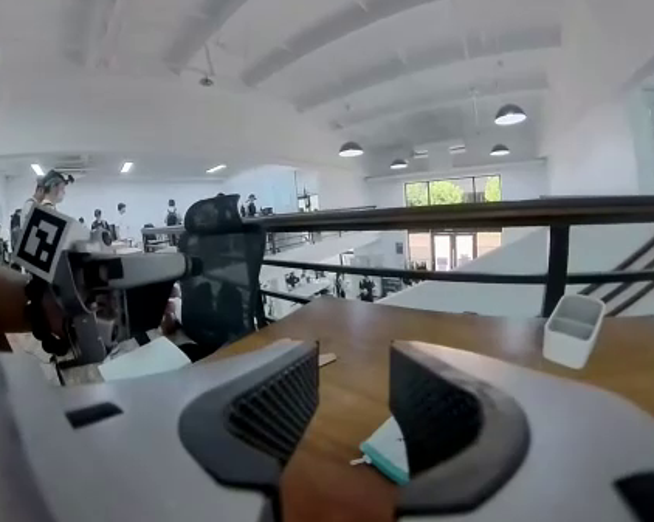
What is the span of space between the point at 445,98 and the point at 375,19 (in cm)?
270.0

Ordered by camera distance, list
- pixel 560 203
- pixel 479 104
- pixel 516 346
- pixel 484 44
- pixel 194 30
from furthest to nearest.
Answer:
pixel 479 104 → pixel 484 44 → pixel 194 30 → pixel 560 203 → pixel 516 346

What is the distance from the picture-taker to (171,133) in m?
3.511

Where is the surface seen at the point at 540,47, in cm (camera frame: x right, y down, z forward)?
(342.4, -335.8, 187.0)

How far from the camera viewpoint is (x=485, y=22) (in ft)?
6.157

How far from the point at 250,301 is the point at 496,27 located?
4.743 m

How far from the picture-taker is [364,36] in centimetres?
261.7

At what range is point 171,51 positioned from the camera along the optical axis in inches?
94.35

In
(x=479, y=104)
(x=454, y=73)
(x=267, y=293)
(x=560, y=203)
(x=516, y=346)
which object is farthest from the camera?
(x=479, y=104)

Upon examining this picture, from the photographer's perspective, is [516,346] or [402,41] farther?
[402,41]

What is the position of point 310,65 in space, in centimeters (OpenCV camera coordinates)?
(-38.6, -357.2, 342.7)

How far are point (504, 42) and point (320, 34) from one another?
10.188 feet

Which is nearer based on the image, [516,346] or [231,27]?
[516,346]

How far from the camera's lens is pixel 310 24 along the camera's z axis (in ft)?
7.865

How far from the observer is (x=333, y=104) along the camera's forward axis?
4785 millimetres

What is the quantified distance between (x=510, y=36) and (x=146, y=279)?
199.16 inches

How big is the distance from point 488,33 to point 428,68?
49.62 inches

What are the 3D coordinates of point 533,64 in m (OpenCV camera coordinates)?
(3.775, -3.503, 2.356)

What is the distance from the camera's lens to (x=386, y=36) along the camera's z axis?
2591mm

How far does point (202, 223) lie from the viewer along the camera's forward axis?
1057mm

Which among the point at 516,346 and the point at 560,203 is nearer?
the point at 516,346

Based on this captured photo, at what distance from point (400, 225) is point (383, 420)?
585 millimetres

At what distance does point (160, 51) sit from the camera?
2.306 m
